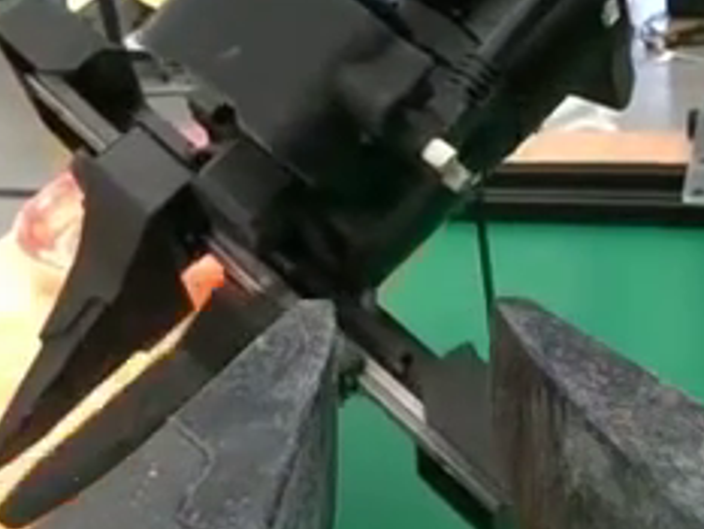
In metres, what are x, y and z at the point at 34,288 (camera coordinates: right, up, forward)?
(-0.132, -0.010, 0.404)

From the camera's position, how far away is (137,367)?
10.12 inches

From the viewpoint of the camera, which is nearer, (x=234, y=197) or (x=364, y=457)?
(x=234, y=197)

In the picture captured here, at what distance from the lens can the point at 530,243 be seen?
0.705 m

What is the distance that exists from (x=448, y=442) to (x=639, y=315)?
423 millimetres

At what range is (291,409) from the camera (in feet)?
0.258

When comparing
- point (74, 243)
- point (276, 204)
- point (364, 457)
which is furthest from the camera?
point (364, 457)

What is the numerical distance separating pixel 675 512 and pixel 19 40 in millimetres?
224

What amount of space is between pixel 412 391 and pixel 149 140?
90 millimetres

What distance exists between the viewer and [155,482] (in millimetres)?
67

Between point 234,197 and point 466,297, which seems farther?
point 466,297

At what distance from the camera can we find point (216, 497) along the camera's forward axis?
65 mm

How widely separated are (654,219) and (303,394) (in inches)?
25.90

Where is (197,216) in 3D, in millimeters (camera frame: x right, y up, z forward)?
(-38, 12, 241)

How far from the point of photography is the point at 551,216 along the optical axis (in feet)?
2.395

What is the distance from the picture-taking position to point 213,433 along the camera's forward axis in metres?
0.074

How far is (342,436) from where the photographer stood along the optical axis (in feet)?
1.765

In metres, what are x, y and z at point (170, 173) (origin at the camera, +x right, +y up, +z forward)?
(-0.045, 0.022, 0.237)

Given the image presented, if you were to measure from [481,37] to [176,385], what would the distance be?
4.45 inches

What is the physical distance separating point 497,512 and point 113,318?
0.329 feet

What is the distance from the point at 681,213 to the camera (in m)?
0.691

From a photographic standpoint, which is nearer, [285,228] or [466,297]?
[285,228]

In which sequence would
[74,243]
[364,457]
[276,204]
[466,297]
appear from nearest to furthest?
[276,204] → [74,243] → [364,457] → [466,297]
